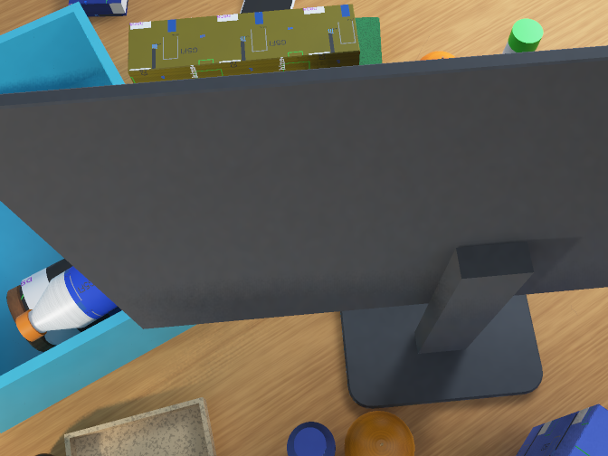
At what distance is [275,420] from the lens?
2.350ft

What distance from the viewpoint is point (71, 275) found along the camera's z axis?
0.643m

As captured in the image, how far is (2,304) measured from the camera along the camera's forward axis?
77.9 cm

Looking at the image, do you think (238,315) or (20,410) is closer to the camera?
(238,315)

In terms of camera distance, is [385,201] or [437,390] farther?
[437,390]

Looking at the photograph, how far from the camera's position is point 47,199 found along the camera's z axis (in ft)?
1.208

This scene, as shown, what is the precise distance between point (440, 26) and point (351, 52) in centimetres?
40.8

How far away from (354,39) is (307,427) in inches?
14.41

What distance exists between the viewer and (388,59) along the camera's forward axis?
2.948ft

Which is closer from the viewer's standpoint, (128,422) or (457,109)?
(457,109)

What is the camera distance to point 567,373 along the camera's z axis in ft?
2.368

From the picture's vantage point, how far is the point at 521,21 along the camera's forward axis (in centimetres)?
63.0

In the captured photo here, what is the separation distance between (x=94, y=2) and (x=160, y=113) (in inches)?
28.17

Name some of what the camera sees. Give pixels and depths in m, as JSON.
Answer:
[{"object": "monitor", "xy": [376, 196], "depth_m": 0.398}]

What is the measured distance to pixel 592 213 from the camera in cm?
44.9

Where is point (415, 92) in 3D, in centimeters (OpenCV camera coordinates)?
(5.2, -6.3, 29.7)

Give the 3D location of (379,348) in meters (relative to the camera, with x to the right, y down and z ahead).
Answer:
(0.086, 0.137, 0.732)

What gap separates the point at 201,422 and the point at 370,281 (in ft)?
0.947
